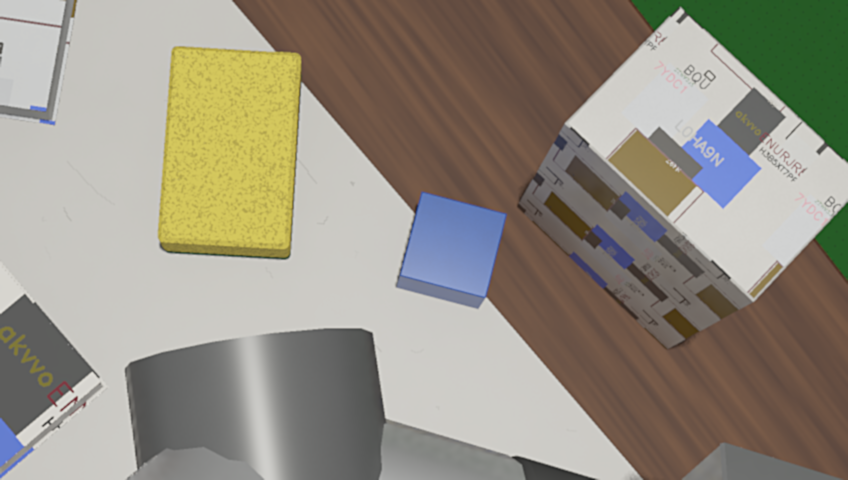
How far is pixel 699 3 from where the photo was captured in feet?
6.025

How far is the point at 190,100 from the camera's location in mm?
786

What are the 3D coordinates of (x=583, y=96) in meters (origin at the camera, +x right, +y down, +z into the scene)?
(0.075, -0.067, 0.832)

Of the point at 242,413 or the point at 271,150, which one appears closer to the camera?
the point at 242,413

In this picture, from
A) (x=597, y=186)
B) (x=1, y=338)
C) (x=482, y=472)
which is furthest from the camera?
(x=1, y=338)

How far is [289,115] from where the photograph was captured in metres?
0.787

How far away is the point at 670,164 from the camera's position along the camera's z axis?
0.654 m

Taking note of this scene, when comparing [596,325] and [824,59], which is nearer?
[596,325]

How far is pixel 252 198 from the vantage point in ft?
2.559

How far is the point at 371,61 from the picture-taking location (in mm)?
829

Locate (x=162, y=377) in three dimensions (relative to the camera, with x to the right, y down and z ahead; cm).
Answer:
(-7.2, 3.8, 48.6)

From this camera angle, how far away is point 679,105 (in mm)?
658

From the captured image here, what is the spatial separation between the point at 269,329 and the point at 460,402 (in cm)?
9.3

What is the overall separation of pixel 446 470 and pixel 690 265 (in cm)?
20.1

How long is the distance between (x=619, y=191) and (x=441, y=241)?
5.01 inches

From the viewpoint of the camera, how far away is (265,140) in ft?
2.574

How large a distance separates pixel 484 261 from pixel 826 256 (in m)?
0.169
